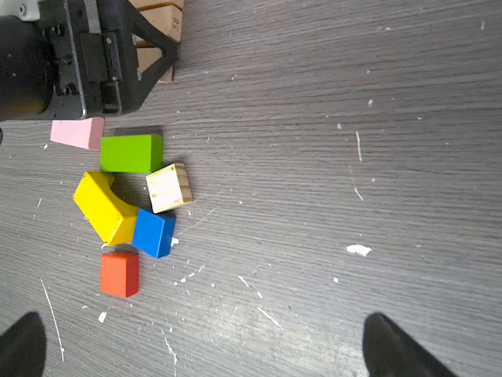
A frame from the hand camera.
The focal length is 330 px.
Which half of the picture (right or left) would you mask so that the pink block near (78, 133) disappears?
[A] right
[B] left
[B]
Suppose the green block near (130, 154) moved straight down the image without any sideways drift. Would it end up in the right half of the frame?
[A] no
[B] yes
[A]
Is the gripper's right side, from the camera's view, the side facing the green block near (130, 154)?
[A] yes
[B] no
[B]
